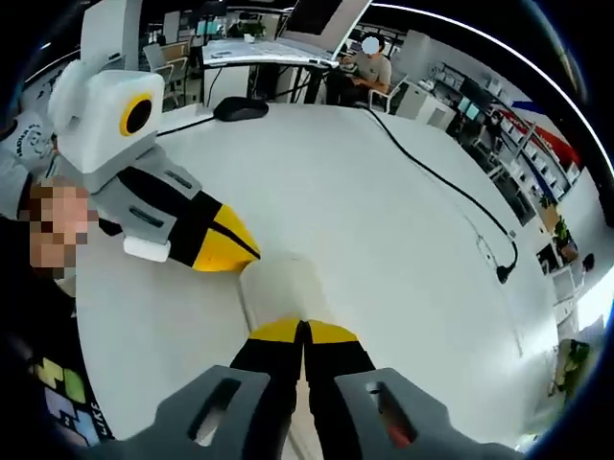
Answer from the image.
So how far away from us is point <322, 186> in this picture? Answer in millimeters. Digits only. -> 247
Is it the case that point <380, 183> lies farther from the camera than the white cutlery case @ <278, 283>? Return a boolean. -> true
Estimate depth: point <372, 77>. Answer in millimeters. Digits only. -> 1489
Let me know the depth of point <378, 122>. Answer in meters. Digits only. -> 0.453
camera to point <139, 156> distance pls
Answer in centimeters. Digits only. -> 10.9
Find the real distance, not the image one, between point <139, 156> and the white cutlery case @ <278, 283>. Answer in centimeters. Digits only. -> 14.6
